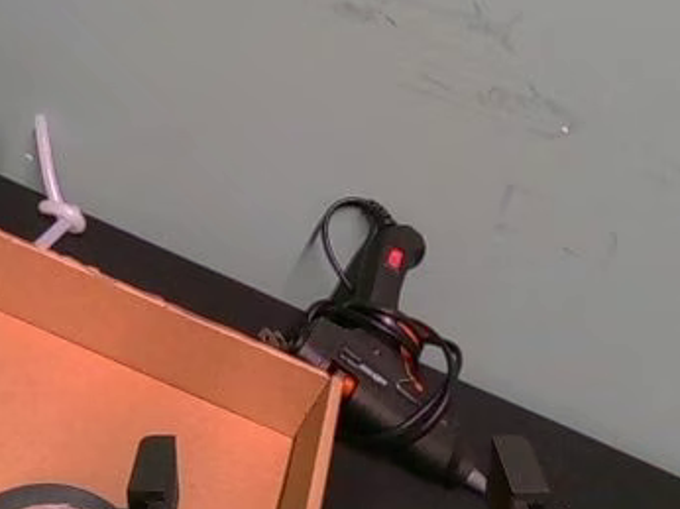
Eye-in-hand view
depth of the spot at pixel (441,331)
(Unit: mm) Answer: around 449 mm
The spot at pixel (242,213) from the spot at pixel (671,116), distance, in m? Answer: around 0.226 m
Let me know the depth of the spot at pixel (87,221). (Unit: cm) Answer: around 43.2 cm
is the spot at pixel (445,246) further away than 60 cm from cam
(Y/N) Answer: N
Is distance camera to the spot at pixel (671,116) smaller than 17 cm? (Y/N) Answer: N
